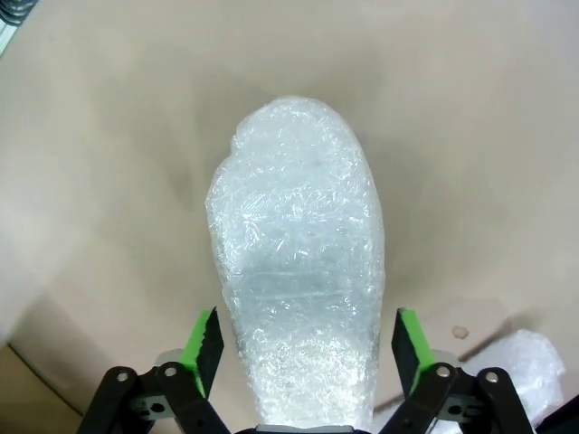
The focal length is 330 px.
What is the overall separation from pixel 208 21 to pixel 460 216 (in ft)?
0.565

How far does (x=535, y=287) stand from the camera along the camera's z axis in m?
0.185

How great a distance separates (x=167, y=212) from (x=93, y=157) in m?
0.059

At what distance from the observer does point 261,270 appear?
11.4cm

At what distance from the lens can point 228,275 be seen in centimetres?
11.6

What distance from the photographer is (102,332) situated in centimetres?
22.1

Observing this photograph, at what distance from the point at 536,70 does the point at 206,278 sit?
234mm

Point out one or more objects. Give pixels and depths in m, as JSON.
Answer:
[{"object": "wrapped clock", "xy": [298, 253], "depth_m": 0.112}]

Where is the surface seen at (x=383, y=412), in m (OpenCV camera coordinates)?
(0.075, 0.151, 0.226)

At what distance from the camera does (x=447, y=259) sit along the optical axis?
181 mm

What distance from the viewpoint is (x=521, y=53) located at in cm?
13.2

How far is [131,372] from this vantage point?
3.94 inches

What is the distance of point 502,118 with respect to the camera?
0.148 meters

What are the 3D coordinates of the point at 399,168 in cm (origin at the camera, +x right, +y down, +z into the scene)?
(5.7, -2.9, 16.3)

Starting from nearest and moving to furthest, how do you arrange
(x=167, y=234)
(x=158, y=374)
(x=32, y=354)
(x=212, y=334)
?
(x=158, y=374) → (x=212, y=334) → (x=167, y=234) → (x=32, y=354)

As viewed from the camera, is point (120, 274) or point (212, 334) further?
point (120, 274)

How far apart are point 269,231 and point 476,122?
0.127 metres

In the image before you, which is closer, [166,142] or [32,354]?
[166,142]
